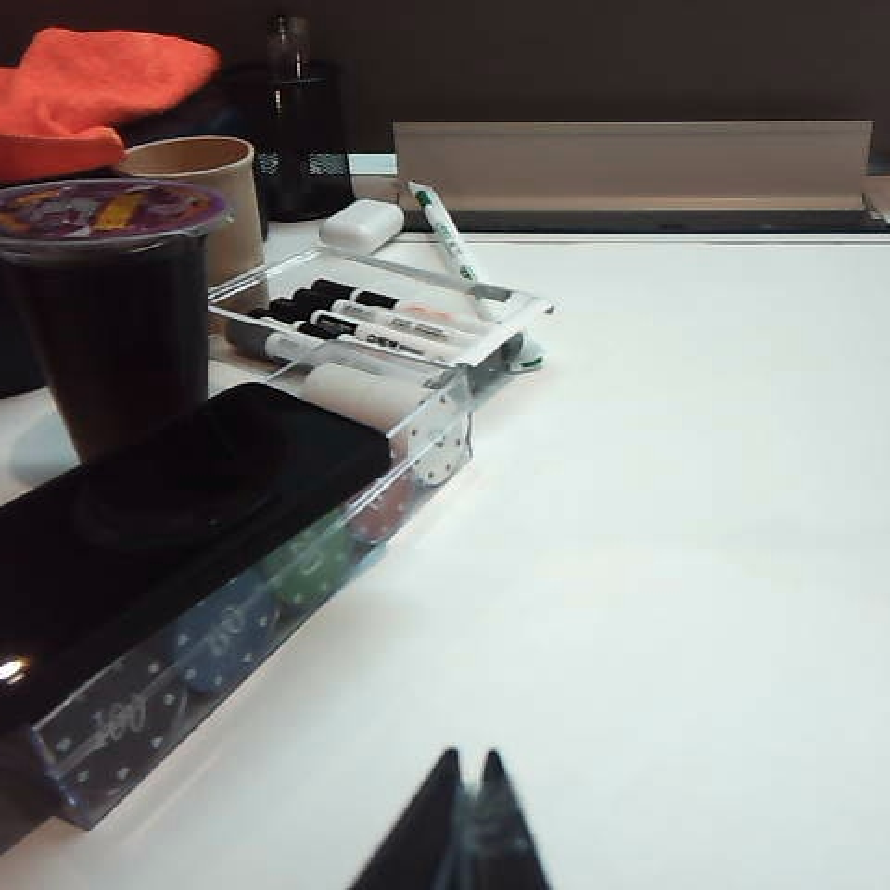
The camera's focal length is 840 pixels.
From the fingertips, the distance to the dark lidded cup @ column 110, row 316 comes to 25.9 cm.
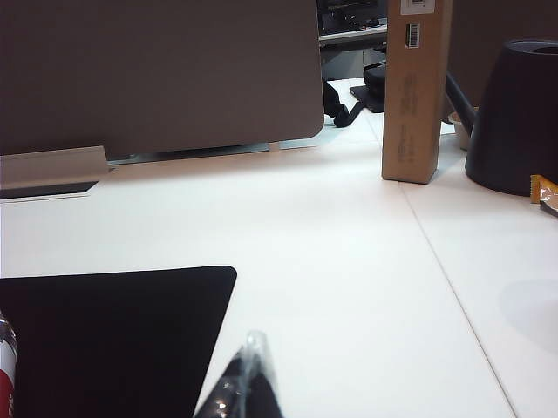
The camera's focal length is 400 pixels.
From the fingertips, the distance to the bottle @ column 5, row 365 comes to 29.5 cm.
